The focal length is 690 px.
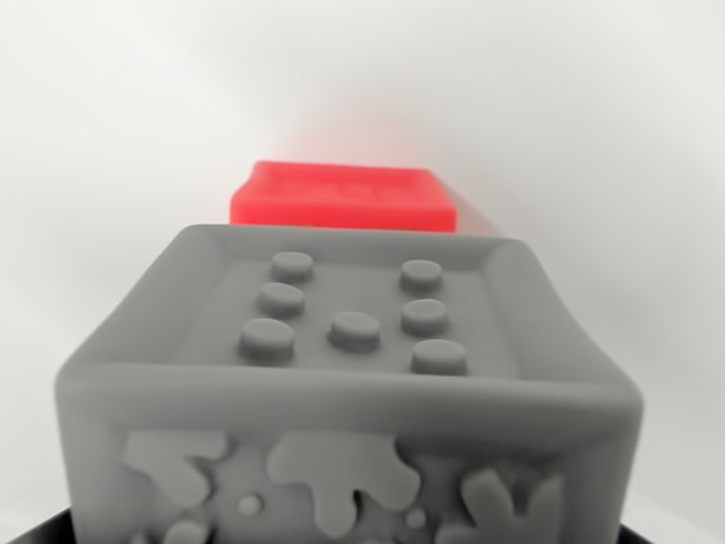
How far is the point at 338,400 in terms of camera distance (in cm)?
6.8

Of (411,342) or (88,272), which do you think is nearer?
(411,342)

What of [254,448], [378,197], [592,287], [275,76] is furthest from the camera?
[592,287]

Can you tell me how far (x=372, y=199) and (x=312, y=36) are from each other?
0.196 feet

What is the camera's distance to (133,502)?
0.073m

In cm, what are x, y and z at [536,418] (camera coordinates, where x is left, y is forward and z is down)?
(-1.7, 6.9, 1.4)

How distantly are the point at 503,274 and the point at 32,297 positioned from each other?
17.7 centimetres

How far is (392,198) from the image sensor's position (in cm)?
17.4

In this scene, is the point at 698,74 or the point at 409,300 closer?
the point at 409,300

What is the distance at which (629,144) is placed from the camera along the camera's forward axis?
0.689 ft

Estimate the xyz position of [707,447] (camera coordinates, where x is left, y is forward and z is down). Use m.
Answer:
(-0.117, 0.241, 0.059)

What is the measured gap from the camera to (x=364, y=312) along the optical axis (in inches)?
3.35

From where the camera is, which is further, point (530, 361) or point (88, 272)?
point (88, 272)

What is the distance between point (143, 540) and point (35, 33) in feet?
0.562

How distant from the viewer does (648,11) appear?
198 millimetres

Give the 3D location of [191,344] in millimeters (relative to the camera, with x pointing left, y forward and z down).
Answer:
(18, 75, 8)

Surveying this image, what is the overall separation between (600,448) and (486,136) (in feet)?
0.493

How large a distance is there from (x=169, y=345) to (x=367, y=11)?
5.87 inches

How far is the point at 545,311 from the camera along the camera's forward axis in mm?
85

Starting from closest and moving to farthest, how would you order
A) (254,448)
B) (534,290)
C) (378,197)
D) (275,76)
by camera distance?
(254,448), (534,290), (378,197), (275,76)

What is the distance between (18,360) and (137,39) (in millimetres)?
111

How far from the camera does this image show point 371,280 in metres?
0.094

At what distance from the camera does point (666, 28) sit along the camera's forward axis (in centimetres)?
20.0
